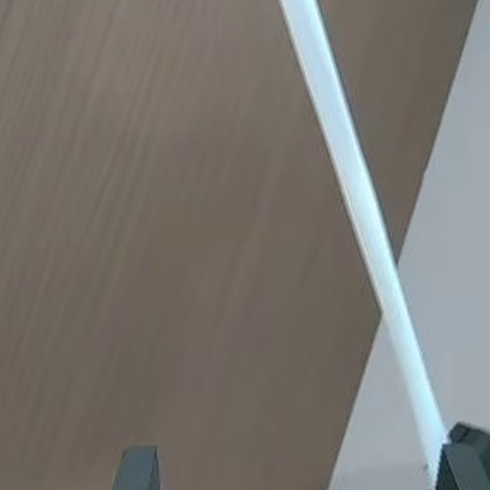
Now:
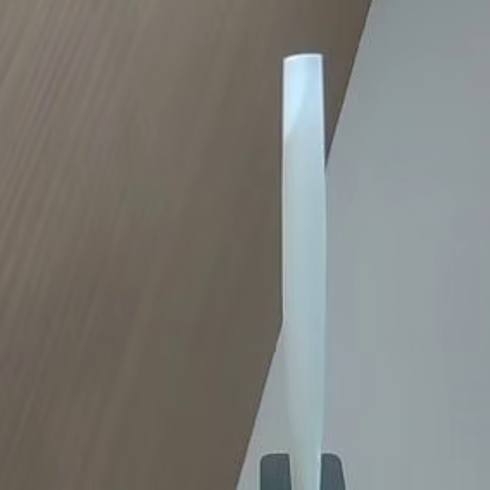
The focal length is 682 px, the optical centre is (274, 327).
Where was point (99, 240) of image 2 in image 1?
[227, 105]
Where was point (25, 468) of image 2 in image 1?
[166, 308]
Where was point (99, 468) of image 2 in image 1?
[232, 320]
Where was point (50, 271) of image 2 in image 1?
[183, 131]
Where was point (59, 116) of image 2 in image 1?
out of view
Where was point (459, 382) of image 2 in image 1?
out of view
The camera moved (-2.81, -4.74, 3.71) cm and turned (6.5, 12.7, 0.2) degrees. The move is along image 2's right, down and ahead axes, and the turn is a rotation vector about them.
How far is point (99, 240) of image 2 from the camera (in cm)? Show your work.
In image 1: (227, 105)
Lens distortion: small
Without the rotation = (227, 105) rotated by (-6.5, -12.7, -0.2) degrees = (73, 181)
Disparity in y = 181 - 240 = -59 px
Pixels from centre = 181 - 327 = -146 px
Depth = (focal length × move down - pixels from centre × move ahead) / disparity = (682 × (-4.74) - (-146) × 3.71) / (-59) = (-3232.68 - (-541.66)) / (-59) = -2691.02 / (-59) = 45.6 cm
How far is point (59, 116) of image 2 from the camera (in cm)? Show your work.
In image 1: out of view, so can't triangulate
Depth by eye ≈ 38.8 cm
